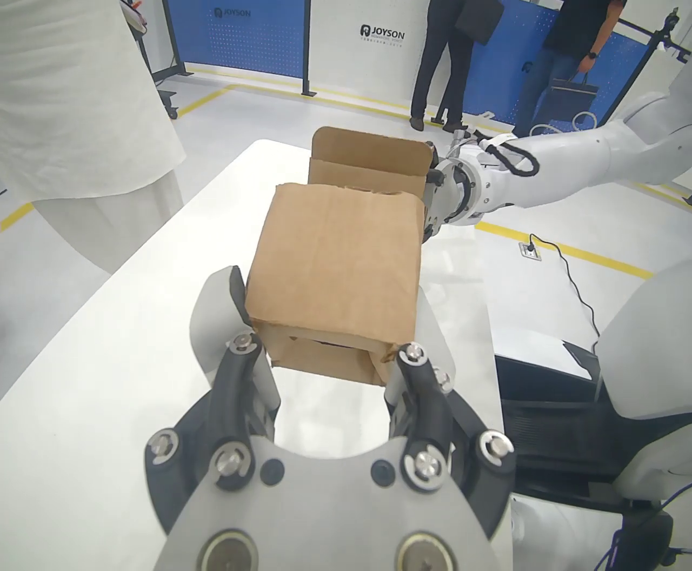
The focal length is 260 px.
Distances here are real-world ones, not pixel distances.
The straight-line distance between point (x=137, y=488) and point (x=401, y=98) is 339.6 centimeters.
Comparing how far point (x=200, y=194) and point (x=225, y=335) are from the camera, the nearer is point (x=225, y=335).
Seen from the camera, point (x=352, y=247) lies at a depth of 11.4 centimeters.
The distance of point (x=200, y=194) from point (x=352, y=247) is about 53.0 centimeters.
